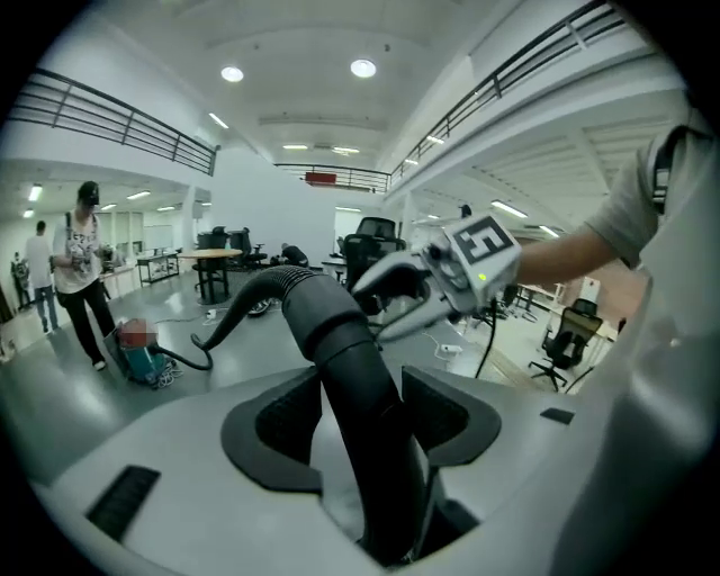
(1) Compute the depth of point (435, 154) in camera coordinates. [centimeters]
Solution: The camera is 234.6 centimeters from point (435, 154).
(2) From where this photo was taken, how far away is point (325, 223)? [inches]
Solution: Depth: 193.6 inches.
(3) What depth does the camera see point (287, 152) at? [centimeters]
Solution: Somewhere near 738.2 centimeters.
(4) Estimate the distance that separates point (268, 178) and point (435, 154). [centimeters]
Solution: Estimated: 436.2 centimeters.
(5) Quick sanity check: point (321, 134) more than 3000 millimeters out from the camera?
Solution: Yes
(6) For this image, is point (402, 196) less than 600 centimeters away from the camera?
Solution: Yes
